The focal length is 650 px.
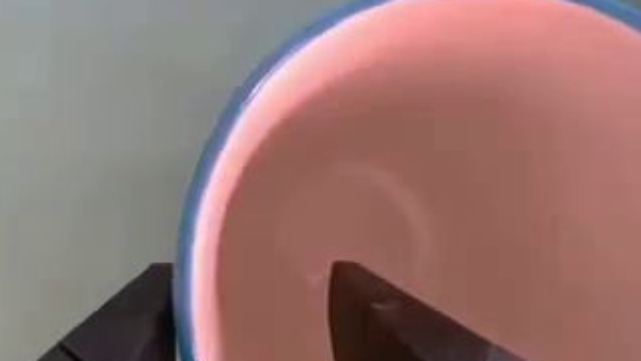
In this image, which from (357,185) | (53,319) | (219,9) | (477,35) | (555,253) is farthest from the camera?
(219,9)

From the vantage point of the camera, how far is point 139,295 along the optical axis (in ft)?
0.287

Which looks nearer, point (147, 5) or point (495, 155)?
point (495, 155)

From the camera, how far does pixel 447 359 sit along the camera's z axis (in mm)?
76

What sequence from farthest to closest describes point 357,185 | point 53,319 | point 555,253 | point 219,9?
point 219,9
point 53,319
point 357,185
point 555,253

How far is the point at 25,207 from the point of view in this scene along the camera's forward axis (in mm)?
177

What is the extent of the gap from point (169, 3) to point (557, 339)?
5.42 inches

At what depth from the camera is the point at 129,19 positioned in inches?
7.47

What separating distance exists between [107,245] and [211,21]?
7.3cm

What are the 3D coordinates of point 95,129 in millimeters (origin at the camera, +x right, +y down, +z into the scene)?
(-66, -15, 184)

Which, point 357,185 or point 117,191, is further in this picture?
point 117,191

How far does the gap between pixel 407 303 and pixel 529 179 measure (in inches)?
1.74

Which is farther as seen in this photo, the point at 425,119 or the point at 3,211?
the point at 3,211

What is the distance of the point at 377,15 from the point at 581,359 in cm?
7.1

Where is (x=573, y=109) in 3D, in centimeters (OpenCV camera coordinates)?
(4.0, -1.1, 11.3)

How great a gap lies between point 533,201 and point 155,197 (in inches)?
4.08

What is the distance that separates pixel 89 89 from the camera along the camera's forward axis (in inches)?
7.27

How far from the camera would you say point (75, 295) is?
0.579ft

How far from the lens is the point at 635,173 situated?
0.368 ft

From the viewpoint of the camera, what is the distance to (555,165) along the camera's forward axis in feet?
0.396

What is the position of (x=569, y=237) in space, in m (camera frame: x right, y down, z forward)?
(0.043, 0.010, 0.123)

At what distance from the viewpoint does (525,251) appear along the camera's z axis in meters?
0.129
